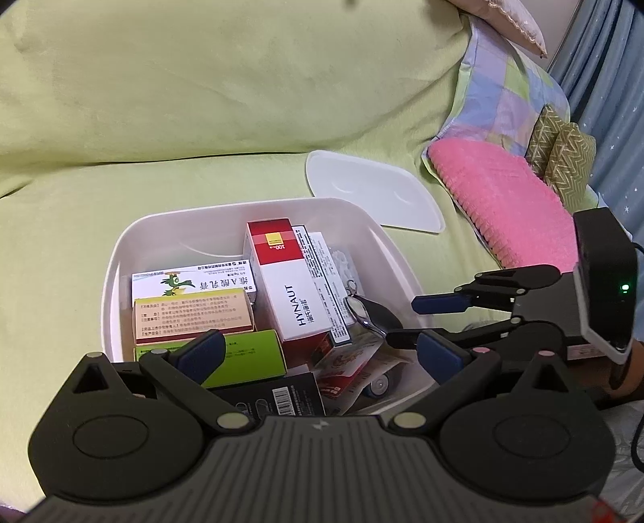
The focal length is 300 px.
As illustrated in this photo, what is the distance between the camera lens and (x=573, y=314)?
142mm

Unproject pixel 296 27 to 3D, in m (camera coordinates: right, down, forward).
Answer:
(-0.046, -0.394, 0.399)

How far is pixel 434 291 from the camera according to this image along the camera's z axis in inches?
18.41

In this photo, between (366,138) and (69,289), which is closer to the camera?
(69,289)

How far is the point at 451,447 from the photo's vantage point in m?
0.046

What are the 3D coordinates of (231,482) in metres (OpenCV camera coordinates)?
(-0.016, 0.040, 0.039)

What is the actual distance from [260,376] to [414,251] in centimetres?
38.1

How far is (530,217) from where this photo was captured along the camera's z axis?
59.4 centimetres

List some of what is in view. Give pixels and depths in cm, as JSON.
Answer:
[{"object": "black key fob", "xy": [374, 316], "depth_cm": 28.1}, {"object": "pink cushion", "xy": [503, 201], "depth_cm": 59.1}, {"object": "white bin", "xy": [121, 250], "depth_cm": 22.9}]

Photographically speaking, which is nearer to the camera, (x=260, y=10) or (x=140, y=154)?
(x=260, y=10)

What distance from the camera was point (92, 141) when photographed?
0.403 meters

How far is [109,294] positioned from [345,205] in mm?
267

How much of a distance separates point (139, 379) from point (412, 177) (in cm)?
70.2

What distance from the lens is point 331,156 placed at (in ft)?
2.088

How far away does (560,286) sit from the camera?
0.573 feet

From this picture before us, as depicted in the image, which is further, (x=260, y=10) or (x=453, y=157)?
(x=453, y=157)

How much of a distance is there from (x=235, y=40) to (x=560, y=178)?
0.986 meters

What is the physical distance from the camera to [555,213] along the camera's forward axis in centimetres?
65.8
